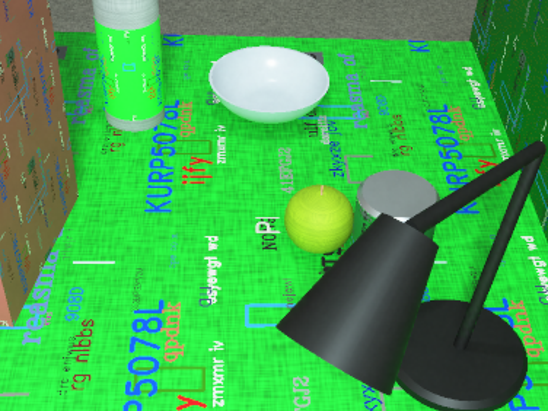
The bottle @ (128, 38) — depth, in m? Round it. 0.93
Is the bowl @ (268, 83) or the point at (48, 238) the nearer one? point at (48, 238)
From the camera's viewpoint, is the point at (19, 0) closer in than the point at (255, 59)? Reply YES or NO. YES.
Can you tell if the point at (340, 299) is more than 1 metre away from the camera? Reply YES or NO. NO.
What's the length of the vector from the bottle @ (128, 38) to the bowl @ (268, 83), in m? Round it. 0.21
Depth to the point at (29, 29), please. Answer in m. Round it. 0.74
Estimate how far from the lens the point at (18, 368) is. Answer in m. Round it. 0.75
How much distance lies between the point at (340, 299) and the point at (255, 59), point to point, in m? Round it. 0.64
